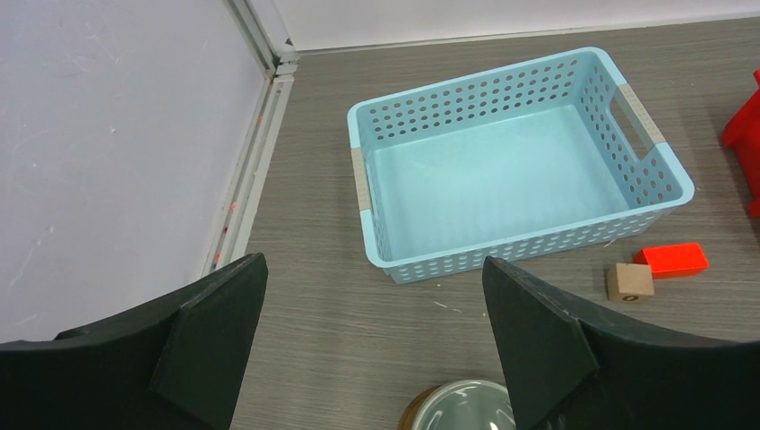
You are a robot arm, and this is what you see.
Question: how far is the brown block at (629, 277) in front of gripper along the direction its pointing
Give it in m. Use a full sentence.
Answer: The approach depth from the fingertips to the brown block at (629, 277) is about 0.105 meters.

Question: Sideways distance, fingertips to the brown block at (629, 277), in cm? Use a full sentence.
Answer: Laterally, the brown block at (629, 277) lies away from the gripper tips by 23.8 centimeters right.

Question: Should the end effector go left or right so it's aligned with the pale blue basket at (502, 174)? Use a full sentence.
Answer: With respect to the fingers, the pale blue basket at (502, 174) is located on the right.

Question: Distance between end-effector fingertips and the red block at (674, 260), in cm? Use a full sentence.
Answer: The red block at (674, 260) lies roughly 35.6 centimeters from the fingertips.

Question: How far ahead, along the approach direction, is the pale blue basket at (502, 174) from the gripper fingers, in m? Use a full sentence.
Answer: Only counting the approach direction, the pale blue basket at (502, 174) is forward of the fingertip plane by 0.257 meters.

